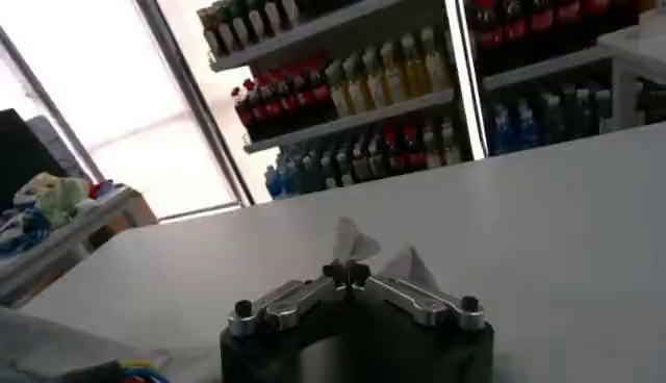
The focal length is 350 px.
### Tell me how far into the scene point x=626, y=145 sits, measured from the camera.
~43.3 cm

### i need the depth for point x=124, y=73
~229.7 cm

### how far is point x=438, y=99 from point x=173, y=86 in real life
~180.3 cm

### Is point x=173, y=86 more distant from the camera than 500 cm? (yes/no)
no

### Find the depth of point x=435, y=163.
~131.1 cm

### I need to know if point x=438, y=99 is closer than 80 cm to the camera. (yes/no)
no

